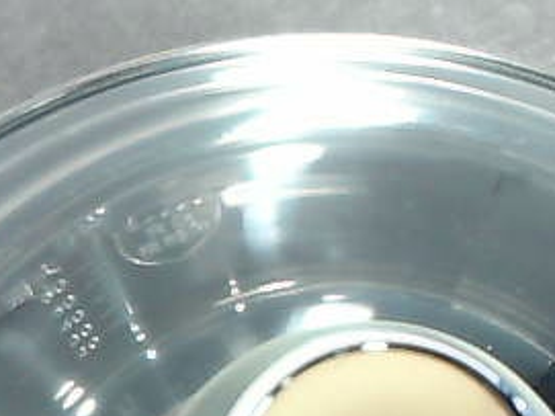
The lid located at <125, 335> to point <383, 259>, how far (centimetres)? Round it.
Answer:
7
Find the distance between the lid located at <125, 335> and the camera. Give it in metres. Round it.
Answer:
0.23
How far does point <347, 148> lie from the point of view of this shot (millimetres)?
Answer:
221
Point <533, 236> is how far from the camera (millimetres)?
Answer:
217
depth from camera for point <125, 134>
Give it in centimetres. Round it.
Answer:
22
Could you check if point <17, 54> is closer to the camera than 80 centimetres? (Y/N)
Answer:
Y
